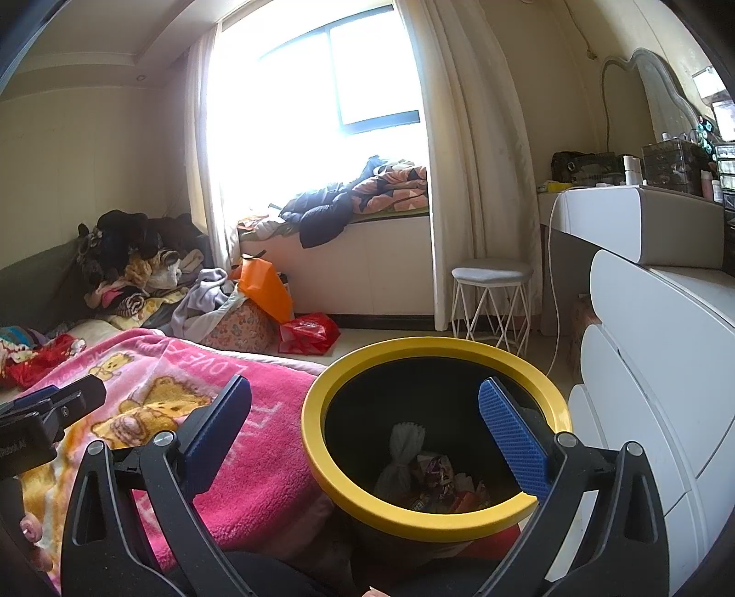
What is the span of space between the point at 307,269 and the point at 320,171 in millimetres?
1036

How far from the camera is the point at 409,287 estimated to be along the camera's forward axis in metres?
1.57

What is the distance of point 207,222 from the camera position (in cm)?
171.7

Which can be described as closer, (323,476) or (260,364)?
(323,476)

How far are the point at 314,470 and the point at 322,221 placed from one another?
148.7 centimetres

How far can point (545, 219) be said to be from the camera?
1016 mm

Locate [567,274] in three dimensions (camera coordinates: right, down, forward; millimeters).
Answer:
(982, -132, 1117)

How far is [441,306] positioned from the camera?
4.111 feet

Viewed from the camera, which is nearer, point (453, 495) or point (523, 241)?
point (453, 495)

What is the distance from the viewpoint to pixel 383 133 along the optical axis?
196.6 cm

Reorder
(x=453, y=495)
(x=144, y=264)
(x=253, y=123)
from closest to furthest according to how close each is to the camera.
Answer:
(x=453, y=495)
(x=144, y=264)
(x=253, y=123)

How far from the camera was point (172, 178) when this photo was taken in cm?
202.9

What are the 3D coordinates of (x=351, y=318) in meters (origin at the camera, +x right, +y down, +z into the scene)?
(-0.092, 0.105, 1.778)

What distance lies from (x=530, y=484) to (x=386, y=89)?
8.213 ft

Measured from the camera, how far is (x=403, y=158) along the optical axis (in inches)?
58.42

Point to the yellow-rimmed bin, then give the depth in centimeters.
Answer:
[414,517], 14.6 centimeters

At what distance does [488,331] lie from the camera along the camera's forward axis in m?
1.39

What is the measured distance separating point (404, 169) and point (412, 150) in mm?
232
